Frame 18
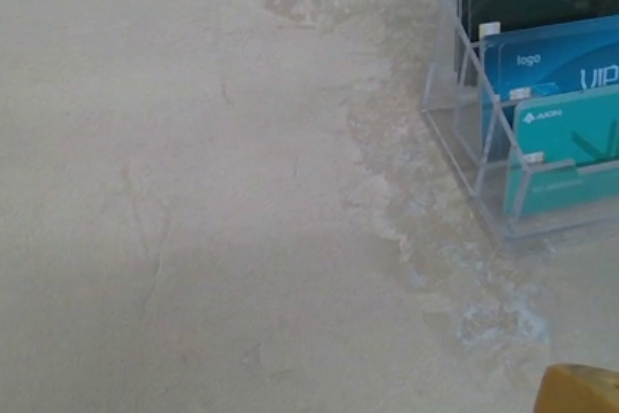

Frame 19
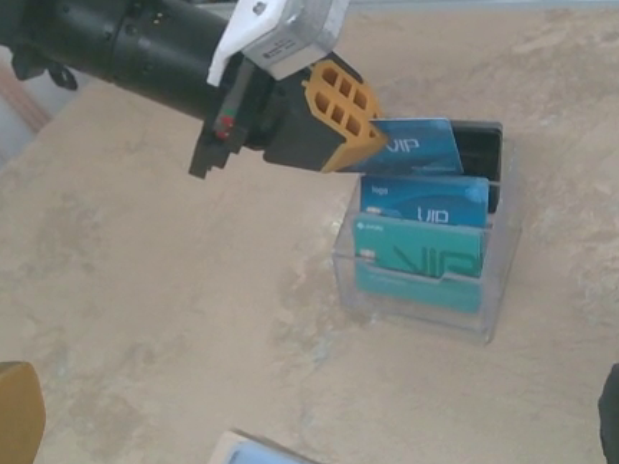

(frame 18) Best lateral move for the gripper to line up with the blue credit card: right.
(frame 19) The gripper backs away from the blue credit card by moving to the left.
